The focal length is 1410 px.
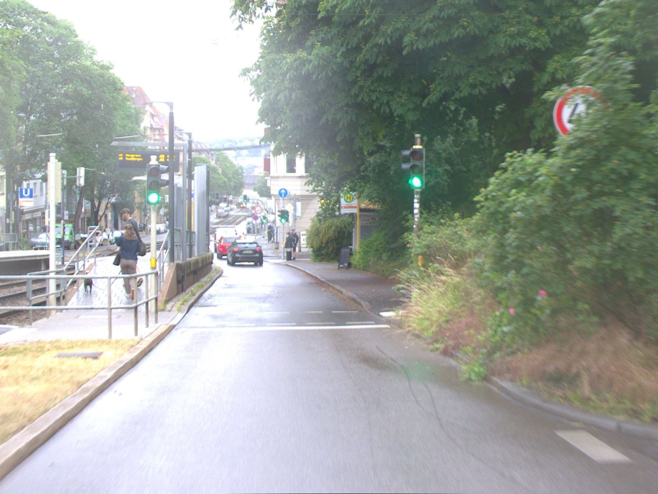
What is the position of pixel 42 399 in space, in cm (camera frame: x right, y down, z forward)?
(-270, 142, 1329)

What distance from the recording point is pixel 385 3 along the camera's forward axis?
2860 cm

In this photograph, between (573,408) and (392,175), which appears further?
(392,175)

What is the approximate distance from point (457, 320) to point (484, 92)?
45.6 feet

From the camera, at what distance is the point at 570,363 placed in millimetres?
12448

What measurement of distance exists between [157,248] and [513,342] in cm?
1871

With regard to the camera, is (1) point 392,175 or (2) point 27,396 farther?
(1) point 392,175

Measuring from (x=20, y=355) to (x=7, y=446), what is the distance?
27.9 feet

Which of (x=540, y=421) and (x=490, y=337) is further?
(x=490, y=337)

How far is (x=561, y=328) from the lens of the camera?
13094mm

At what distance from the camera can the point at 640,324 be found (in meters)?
12.3

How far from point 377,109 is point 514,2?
4953mm

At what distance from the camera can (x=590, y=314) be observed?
12.2 meters

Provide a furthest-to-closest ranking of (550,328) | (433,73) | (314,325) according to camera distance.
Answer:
(433,73)
(314,325)
(550,328)

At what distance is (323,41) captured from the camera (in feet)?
104

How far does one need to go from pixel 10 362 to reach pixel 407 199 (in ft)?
96.9

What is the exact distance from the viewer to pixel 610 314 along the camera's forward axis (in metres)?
12.1

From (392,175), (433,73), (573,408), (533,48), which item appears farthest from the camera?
(392,175)

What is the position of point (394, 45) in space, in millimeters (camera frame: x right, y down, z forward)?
(1338, -4118, 28947)

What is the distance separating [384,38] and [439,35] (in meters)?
3.16

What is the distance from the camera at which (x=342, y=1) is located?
107ft

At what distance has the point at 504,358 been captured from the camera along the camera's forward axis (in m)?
14.6

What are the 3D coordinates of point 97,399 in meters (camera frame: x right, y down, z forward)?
(-2.07, 1.35, 12.60)
